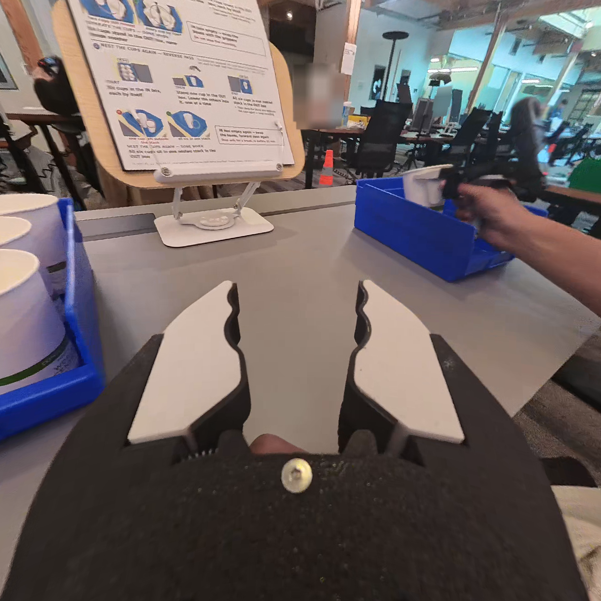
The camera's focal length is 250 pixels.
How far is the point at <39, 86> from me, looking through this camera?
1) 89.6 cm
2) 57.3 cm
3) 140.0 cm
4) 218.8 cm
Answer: 3) 140.0 cm
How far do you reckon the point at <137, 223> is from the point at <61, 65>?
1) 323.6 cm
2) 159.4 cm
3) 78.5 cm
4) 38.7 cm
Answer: 2) 159.4 cm
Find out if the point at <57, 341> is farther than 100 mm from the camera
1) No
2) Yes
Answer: 2) Yes
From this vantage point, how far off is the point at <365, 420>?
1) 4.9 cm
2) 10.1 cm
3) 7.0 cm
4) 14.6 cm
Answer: 3) 7.0 cm
